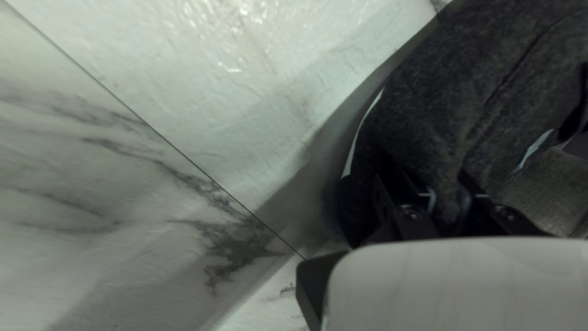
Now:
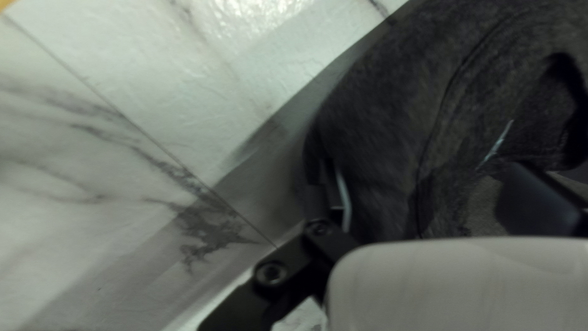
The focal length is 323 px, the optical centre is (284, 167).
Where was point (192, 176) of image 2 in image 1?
[220, 188]
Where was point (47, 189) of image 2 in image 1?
[55, 220]
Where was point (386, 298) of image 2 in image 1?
on the gripper
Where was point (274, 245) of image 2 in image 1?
[301, 256]
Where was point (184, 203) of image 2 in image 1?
[211, 220]
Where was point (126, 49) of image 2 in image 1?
[151, 39]
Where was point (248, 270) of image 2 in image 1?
[272, 284]
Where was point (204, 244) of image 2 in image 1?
[230, 262]
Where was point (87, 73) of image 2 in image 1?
[103, 71]
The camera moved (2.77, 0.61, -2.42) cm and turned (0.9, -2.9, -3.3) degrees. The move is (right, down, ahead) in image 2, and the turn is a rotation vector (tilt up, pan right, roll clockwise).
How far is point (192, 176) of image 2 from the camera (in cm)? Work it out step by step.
Match in image 1: (220, 188)
Lens distortion: small
Without the rotation = (220, 188) rotated by (-0.9, 2.9, 3.3) degrees = (236, 190)
Disparity in x = 236 - 192 = 44 px
Pixels from centre = 236 - 284 = -48 px
Depth = (focal length × move right - pixels from centre × move ahead) / disparity = (323 × 2.77 - (-48) × (-2.42)) / 44 = (894.71 - 116.16) / 44 = 778.55 / 44 = 17.7 cm
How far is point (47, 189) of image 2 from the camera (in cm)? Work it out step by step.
Match in image 1: (55, 220)
Lens distortion: small
Without the rotation = (55, 220) rotated by (-0.9, 2.9, 3.3) degrees = (76, 211)
Disparity in x = 76 - 47 = 29 px
Pixels from centre = 76 - 284 = -208 px
Depth = (focal length × move right - pixels from centre × move ahead) / disparity = (323 × 2.77 - (-208) × (-2.42)) / 29 = (894.71 - 503.36) / 29 = 391.35 / 29 = 13.5 cm
